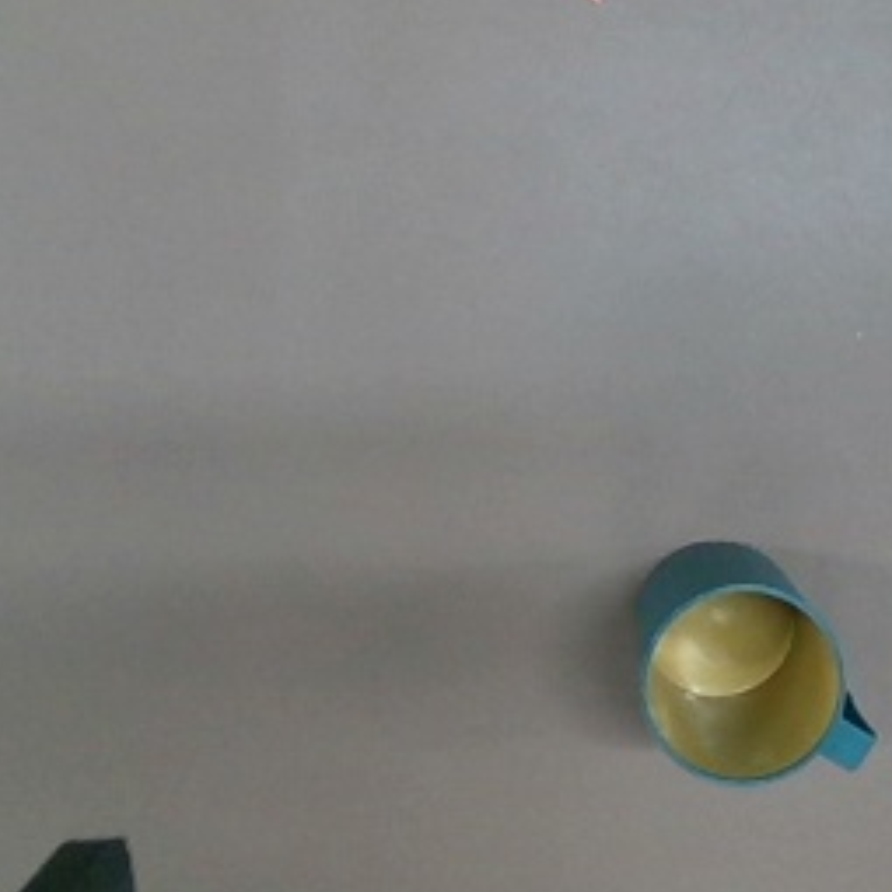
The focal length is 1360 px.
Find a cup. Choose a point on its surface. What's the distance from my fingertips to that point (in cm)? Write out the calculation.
Where the fingertips would meet: at (534, 858), depth ≈ 16.4 cm
Cup: at (743, 683), depth ≈ 62.2 cm
Forward = object depth - fingertip depth = 62.2 - 16.4 = 45.8 cm
Right of the fingertips ≈ 6.6 cm
Down from the fingertips ≈ 8.6 cm
Total distance = √(forward² + right² + down²) = √(45.8² + 6.6² + 8.6²) = 47.1 cm
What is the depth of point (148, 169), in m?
0.608
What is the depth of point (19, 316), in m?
0.612
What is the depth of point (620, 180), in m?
0.614
